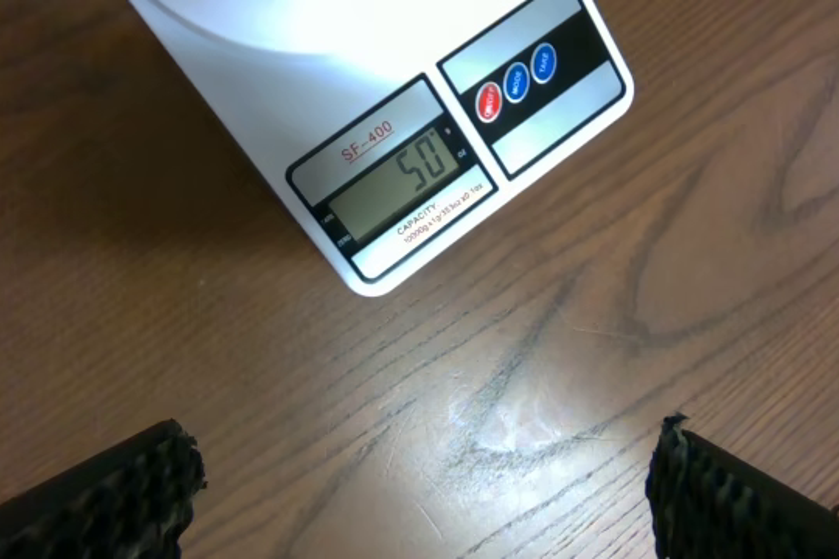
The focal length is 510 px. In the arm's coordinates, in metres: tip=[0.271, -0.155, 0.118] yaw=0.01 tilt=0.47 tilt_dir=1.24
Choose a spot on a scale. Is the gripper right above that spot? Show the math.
Scale: at (401, 106)
Where the gripper would land: (376, 353)
Gap right in the picture ≈ 0.007 m
Gap up in the picture ≈ 0.100 m
Picture right, in the arm's axes = (cos(yaw), sin(yaw)) = (cos(0.01), sin(0.01)) = (1.000, 0.010)
Picture up, in the arm's axes = (-sin(yaw), cos(yaw)) = (-0.010, 1.000)
Move = gap right × picture right + gap up × picture up = 0.007 × (1.000, 0.010) + 0.100 × (-0.010, 1.000) = (0.006, 0.100) m
Target = tip + move = (0.271, -0.155) + (0.006, 0.100) = (0.277, -0.055) m
Length of the move = √(0.006² + 0.100²) = 0.100 m
Lined up (within 0.02 m)? 0.100 ≥ 0.02, so no
